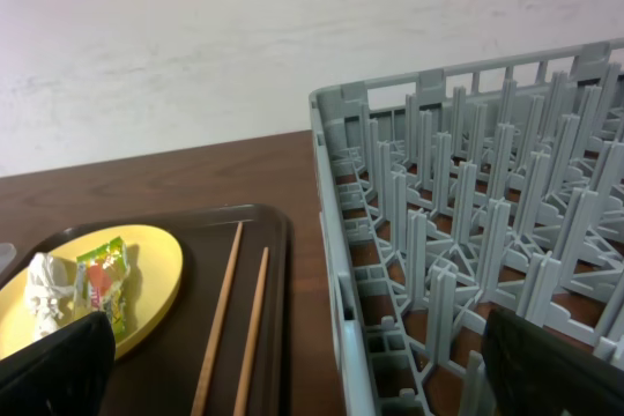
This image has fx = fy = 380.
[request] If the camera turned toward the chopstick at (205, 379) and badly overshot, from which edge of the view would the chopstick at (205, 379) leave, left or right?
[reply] right
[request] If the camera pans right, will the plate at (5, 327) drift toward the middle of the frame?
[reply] no
